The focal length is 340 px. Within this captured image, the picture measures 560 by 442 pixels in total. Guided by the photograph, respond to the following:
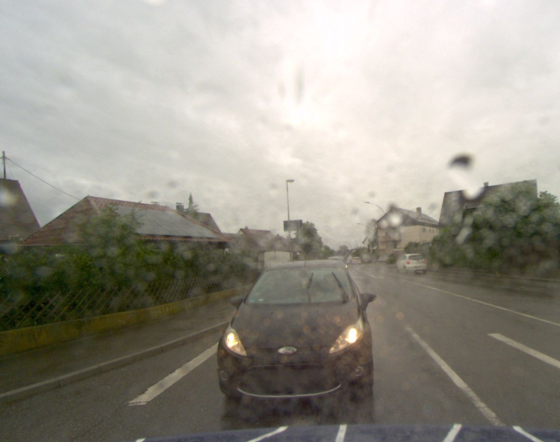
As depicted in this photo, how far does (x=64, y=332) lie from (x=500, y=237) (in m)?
21.6

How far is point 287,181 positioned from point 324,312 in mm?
25208

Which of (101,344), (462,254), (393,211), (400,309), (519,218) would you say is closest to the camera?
(101,344)

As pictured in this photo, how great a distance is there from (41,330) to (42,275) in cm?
100

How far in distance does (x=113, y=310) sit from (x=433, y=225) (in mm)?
71396

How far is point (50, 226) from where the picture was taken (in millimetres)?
20549

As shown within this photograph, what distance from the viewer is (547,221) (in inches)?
671

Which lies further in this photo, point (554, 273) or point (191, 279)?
point (554, 273)

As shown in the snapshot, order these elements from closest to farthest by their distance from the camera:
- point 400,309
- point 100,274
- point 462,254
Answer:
point 100,274 < point 400,309 < point 462,254

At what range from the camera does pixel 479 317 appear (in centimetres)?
736

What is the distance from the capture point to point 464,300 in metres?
10.0

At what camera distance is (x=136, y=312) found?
27.5 ft

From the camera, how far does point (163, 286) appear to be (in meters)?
9.97

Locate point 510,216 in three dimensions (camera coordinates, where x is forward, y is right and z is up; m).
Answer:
(17.84, 13.63, 0.35)

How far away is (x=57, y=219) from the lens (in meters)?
20.5

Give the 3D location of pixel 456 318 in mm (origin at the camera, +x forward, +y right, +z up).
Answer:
(7475, 4350, -2367)

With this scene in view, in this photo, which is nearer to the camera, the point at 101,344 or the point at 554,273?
the point at 101,344

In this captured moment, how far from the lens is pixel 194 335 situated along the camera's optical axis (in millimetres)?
7416

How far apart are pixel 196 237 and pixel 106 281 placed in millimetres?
11889

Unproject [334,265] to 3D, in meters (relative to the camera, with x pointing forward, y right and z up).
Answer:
(23.20, 3.98, -3.12)

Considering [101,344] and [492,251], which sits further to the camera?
[492,251]

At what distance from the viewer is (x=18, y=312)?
6.64m

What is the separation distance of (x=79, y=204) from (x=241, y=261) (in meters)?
10.2
